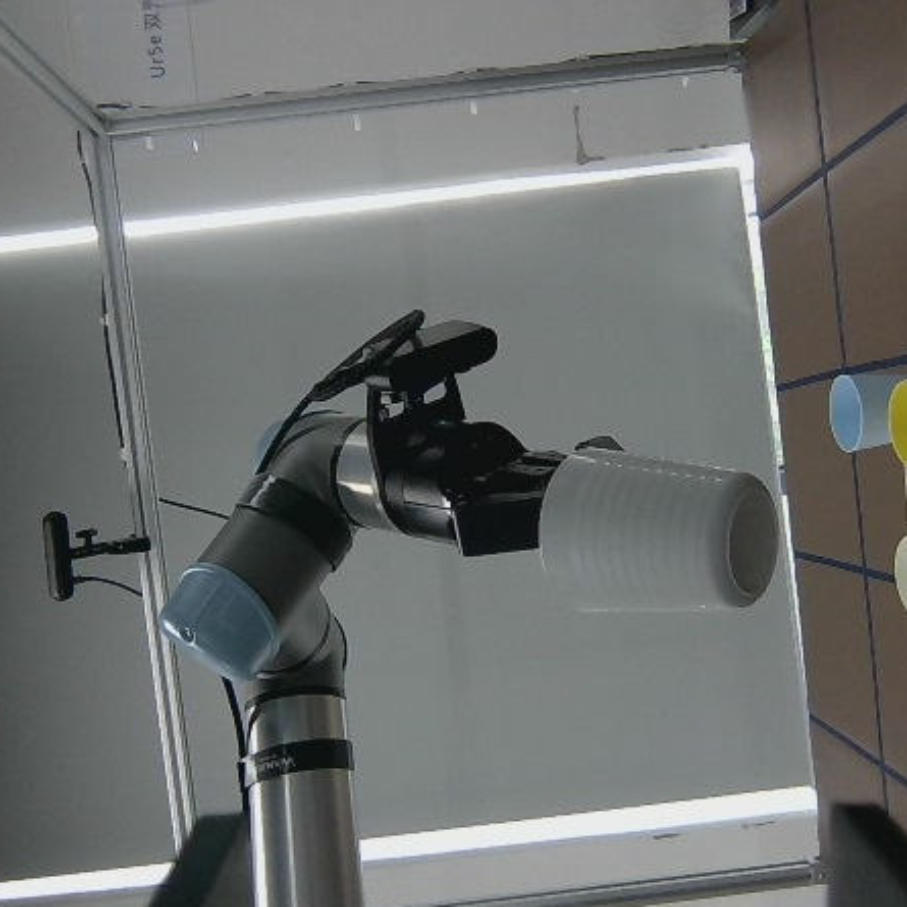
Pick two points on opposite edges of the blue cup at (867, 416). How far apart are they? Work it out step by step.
Real size ≈ 6.9 cm
Endpoints: (867, 376), (867, 447)
Size in pixels = 447 - 376 = 71 px
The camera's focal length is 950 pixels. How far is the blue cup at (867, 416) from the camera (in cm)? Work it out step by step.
Depth = focal length * real size / size in pixels = 950 * 6.9 / 71 = 92.3 cm
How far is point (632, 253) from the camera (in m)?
1.74
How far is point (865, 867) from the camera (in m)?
0.13
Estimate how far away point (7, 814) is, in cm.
186.6
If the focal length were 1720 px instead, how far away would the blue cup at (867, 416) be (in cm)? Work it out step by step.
Depth = focal length * real size / size in pixels = 1720 * 6.9 / 71 = 167.2 cm
